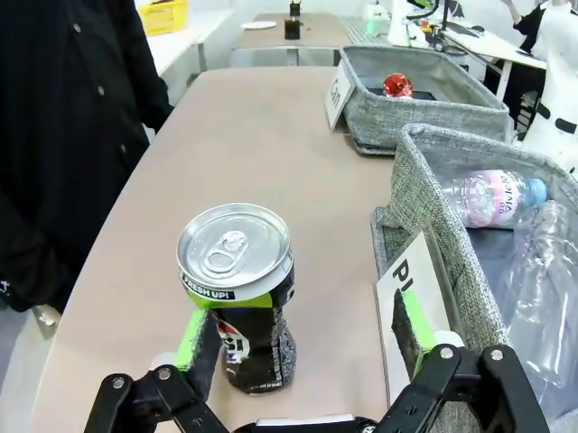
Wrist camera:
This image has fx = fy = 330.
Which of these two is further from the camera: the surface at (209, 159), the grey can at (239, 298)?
surface at (209, 159)

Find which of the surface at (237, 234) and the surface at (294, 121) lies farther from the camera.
surface at (294, 121)

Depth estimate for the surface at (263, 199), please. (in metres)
0.364

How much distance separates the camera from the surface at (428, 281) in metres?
0.202

